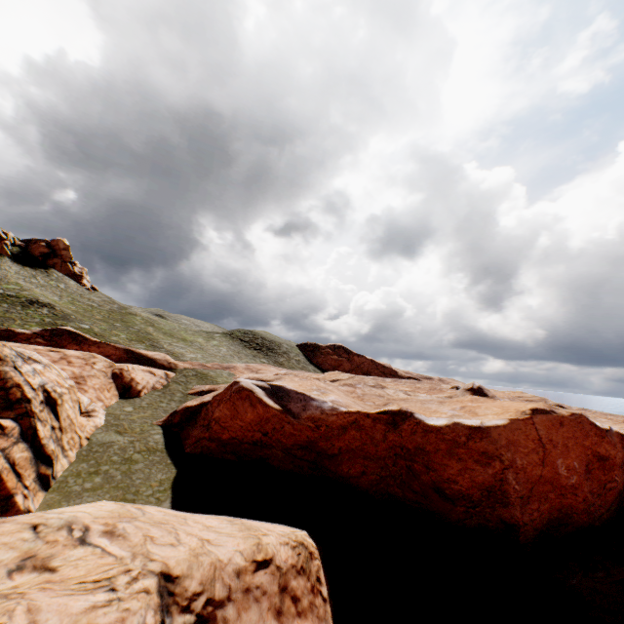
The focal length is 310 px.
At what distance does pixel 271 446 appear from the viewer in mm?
21047

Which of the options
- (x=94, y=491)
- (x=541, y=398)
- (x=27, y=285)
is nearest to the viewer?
(x=94, y=491)

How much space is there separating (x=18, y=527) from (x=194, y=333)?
53.4 meters

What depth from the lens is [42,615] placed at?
22.3 feet

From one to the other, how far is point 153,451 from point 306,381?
11187 millimetres

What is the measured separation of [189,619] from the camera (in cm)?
871

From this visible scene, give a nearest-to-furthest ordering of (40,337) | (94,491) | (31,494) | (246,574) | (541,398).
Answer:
1. (246,574)
2. (31,494)
3. (94,491)
4. (40,337)
5. (541,398)

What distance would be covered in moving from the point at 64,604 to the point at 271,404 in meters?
13.6

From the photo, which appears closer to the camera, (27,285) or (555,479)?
(555,479)

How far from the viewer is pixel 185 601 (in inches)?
354

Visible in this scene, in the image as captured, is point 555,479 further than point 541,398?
No

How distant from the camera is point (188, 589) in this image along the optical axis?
30.4 ft

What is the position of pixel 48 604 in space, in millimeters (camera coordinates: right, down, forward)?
(-5914, 6548, 6996)

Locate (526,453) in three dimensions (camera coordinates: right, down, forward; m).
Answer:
(13.15, 8.67, 19.08)

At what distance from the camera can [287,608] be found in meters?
11.0

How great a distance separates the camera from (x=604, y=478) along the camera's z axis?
72.9 feet

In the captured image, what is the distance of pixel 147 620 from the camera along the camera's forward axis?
783 centimetres

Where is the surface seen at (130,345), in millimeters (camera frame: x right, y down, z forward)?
(-23203, 4292, 39812)

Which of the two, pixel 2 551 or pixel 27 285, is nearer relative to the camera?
pixel 2 551

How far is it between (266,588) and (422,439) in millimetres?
11997

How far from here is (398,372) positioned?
68875 mm

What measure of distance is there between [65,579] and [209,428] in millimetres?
13456

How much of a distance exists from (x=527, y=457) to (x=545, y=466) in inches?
65.7
